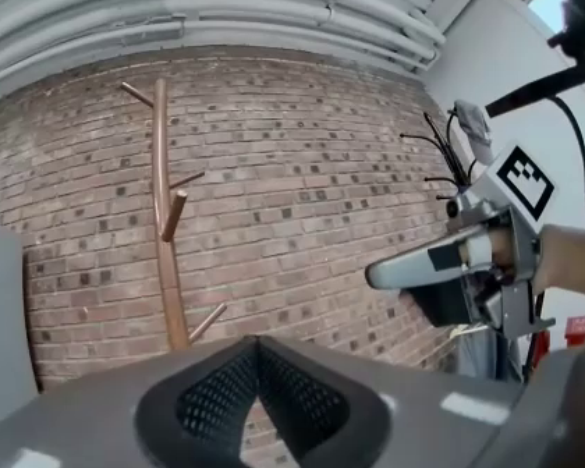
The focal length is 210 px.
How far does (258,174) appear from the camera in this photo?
0.772m

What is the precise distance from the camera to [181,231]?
62.5 centimetres

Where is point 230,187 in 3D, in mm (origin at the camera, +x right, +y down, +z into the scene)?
(-221, -171, 722)

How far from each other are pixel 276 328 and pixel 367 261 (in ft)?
1.441

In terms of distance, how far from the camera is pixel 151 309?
1.745 feet

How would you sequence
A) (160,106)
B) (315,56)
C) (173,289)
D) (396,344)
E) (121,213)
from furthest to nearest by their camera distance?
(315,56) > (396,344) > (121,213) > (160,106) > (173,289)

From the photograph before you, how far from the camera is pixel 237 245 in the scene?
0.676 meters

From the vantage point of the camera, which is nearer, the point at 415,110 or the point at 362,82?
the point at 362,82

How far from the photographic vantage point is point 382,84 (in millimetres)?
1327

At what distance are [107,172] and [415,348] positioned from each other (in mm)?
1446

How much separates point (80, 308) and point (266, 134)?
3.162 ft

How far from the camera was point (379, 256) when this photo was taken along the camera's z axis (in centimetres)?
85.5

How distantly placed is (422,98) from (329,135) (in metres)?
1.296

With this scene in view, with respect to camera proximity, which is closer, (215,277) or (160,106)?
(160,106)

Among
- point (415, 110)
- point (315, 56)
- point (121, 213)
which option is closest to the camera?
point (121, 213)

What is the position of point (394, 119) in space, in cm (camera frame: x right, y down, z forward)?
(66.9, -72.5, 120.8)

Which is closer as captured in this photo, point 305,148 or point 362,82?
point 305,148

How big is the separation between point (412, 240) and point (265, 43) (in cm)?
142.1

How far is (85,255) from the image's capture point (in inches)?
19.32

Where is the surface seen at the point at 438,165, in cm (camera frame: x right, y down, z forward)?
(95.5, -44.1, 122.7)

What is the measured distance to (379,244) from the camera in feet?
2.863

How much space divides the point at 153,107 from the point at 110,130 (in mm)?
523

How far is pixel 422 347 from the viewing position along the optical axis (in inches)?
32.27
